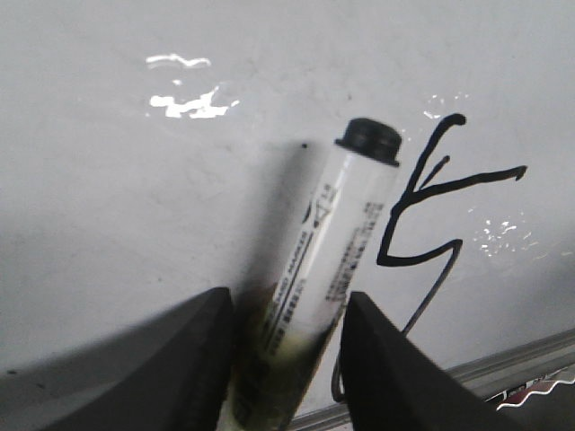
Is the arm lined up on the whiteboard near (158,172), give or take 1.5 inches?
no
